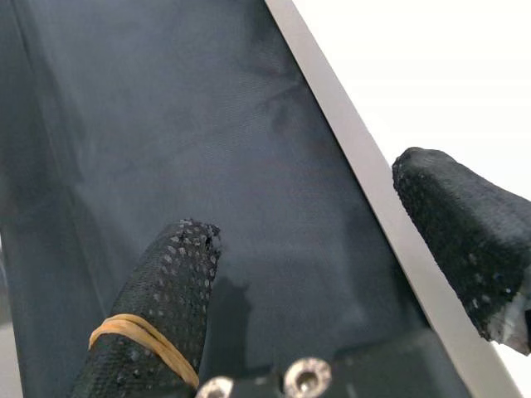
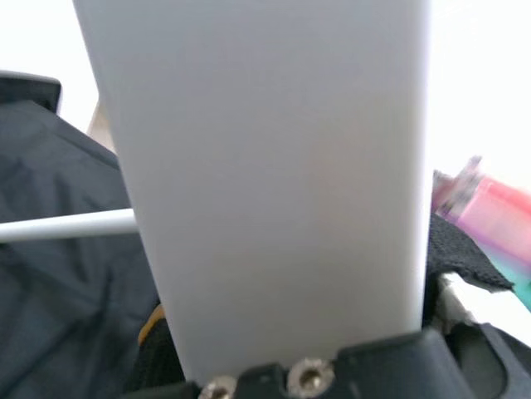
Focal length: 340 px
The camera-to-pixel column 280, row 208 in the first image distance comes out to 7.4 inches.
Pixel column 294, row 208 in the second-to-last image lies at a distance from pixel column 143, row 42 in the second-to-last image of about 6.9 inches.
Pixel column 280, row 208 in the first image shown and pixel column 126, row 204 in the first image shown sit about 3.8 inches from each other.
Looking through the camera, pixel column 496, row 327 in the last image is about 2.6 inches away.
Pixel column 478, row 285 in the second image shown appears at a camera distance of 2.8 inches.
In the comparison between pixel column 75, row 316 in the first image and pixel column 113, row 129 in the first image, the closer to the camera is pixel column 75, row 316 in the first image.
